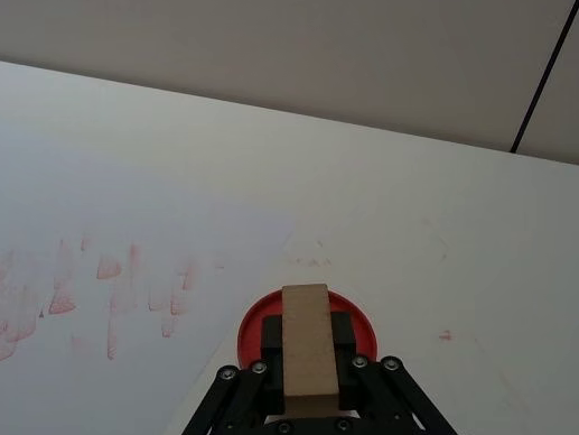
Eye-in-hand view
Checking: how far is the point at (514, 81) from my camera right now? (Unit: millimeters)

361 millimeters

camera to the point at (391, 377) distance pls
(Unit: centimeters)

13.9 centimeters

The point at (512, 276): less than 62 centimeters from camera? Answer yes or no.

yes

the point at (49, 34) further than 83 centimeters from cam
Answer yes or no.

no

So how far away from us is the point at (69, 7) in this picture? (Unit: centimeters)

39.6 centimeters

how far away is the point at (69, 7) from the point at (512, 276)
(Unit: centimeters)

42.3 centimeters

